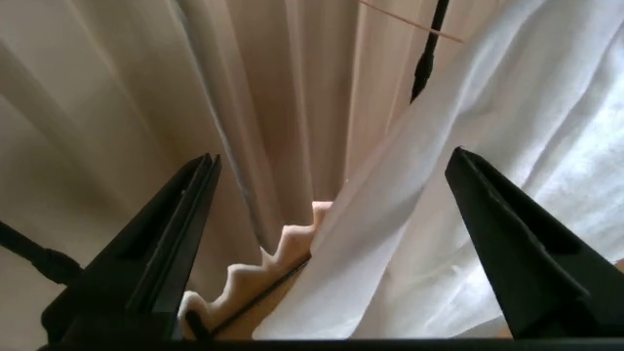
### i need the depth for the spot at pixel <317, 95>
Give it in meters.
0.894

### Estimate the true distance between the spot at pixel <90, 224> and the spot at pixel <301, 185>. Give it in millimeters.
611

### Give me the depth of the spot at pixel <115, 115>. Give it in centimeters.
56.2

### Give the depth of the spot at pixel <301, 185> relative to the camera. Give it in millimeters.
1090

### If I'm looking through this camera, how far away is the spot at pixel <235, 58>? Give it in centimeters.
65.6

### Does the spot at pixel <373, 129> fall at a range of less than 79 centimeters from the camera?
no

